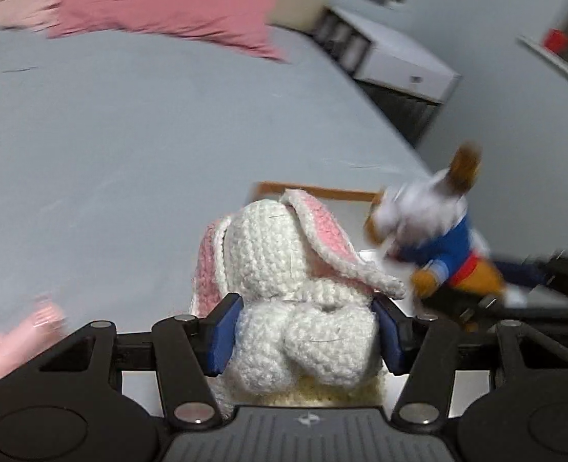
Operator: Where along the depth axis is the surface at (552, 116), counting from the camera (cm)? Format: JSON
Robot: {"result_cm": 110.3}
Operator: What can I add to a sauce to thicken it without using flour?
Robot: A cornstarch slurry
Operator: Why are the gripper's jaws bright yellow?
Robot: They're actually black and blue.
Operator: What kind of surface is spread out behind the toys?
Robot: It's a wide, smooth, pale grey-blue surface that looks like a bed.
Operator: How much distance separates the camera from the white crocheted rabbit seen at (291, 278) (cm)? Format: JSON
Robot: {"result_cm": 14.2}
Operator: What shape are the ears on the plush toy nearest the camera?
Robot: Long and floppy
